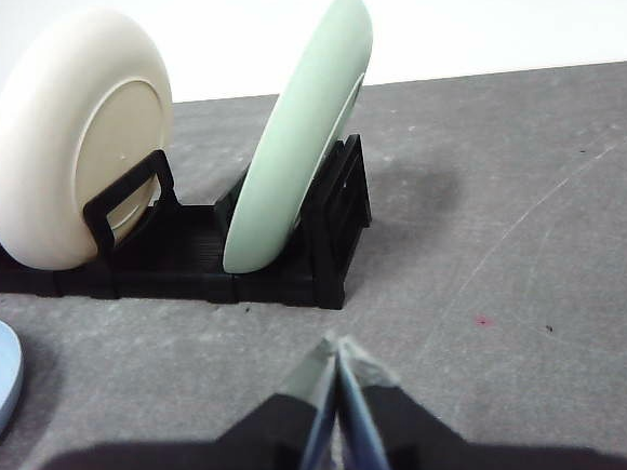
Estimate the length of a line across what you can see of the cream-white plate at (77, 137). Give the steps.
Real size: about 17.9 cm
Opposite edges: (3, 245), (139, 26)
Apparent size = sqrt((139 - 3)^2 + (245 - 26)^2) = 258 px
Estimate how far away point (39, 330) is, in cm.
36.2
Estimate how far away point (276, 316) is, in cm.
33.6
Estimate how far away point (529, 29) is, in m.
0.679
